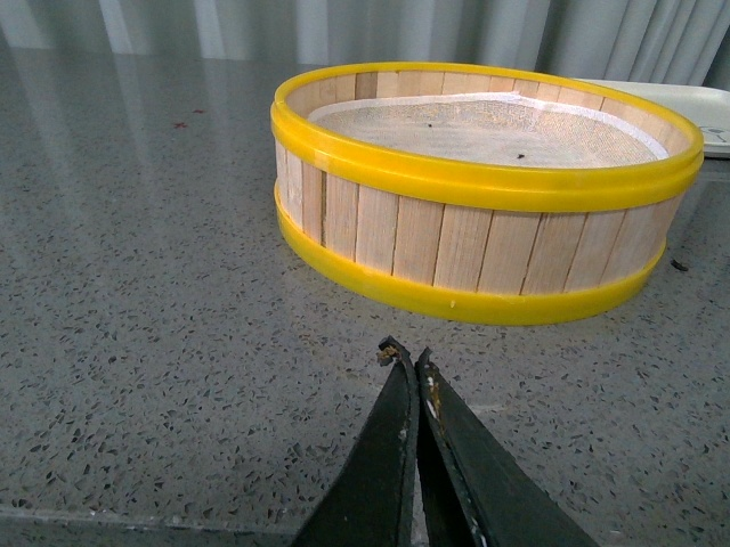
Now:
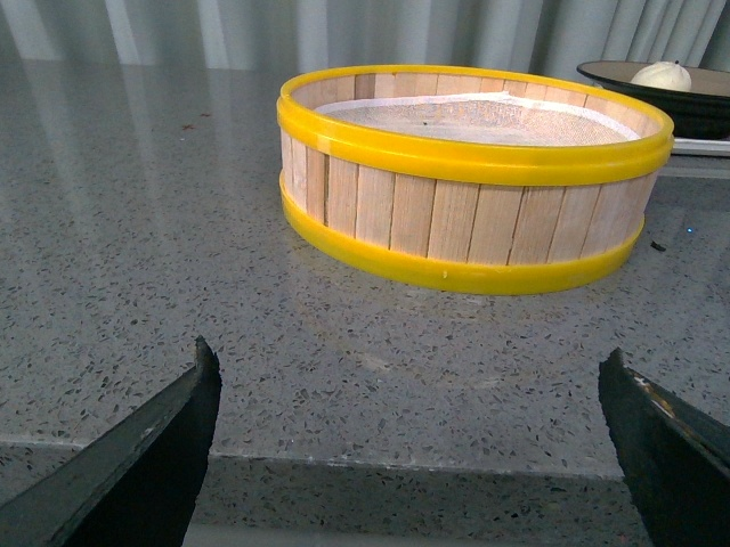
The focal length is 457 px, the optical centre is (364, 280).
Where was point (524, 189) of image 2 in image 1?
[541, 216]
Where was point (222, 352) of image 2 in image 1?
[208, 397]
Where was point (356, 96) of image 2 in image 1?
[357, 95]
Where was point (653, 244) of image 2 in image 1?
[673, 263]
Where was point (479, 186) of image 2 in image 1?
[492, 212]
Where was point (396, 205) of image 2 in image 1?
[400, 230]
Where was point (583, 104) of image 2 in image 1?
[599, 107]
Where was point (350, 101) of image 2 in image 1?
[351, 102]
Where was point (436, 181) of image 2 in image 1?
[444, 206]
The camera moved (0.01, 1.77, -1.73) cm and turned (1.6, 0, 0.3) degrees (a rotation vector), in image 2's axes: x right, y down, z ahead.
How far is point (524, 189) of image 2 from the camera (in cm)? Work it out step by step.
Same point in image 1: (541, 216)
Lens distortion: small
Without the rotation = (541, 216) rotated by (-1.6, 0, -0.3) degrees = (540, 228)
Shift in y = 228 - 189 = 39 px
Pixels from centre = 228 - 280 = -52 px
Depth = (focal length * move down - pixels from centre * move ahead) / shift = (457 * 1.77 - (-52) * (-1.73)) / 39 = (808.89 - 89.96) / 39 = 718.93 / 39 = 18.4 cm
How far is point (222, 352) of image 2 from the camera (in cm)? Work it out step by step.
Same point in image 1: (208, 397)
Lens distortion: small
Without the rotation = (208, 397) rotated by (-1.6, 0, -0.3) degrees = (207, 412)
Shift in y = 412 - 352 = 60 px
Pixels from centre = 412 - 280 = 132 px
Depth = (focal length * move down - pixels from centre * move ahead) / shift = (457 * 1.77 - 132 * (-1.73)) / 60 = (808.89 - (-228.36)) / 60 = 1037.25 / 60 = 17.3 cm
